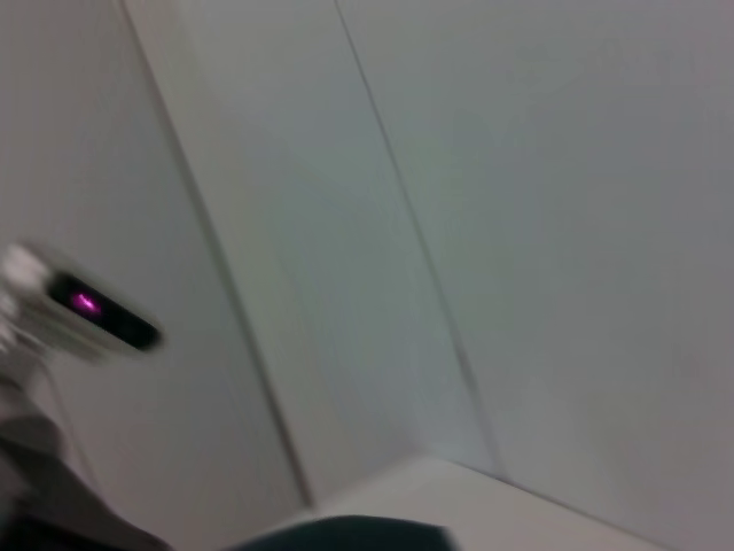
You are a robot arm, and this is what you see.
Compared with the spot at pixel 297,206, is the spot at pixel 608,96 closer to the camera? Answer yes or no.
Yes

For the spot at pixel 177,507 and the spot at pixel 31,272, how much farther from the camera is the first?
~98.5 cm

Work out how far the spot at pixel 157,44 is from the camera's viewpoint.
~106.3 cm

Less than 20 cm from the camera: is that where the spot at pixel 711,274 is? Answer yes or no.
No

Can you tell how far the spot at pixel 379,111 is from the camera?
~62.6 cm

